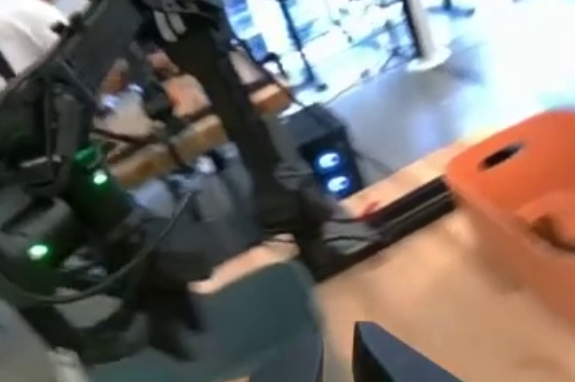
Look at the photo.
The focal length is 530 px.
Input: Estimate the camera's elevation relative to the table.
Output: 44.3cm.
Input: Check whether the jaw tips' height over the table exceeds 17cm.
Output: Yes.
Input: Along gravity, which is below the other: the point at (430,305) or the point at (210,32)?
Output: The point at (430,305).
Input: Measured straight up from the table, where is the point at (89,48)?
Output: 40.9cm.
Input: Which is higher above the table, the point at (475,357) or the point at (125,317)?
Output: The point at (125,317).
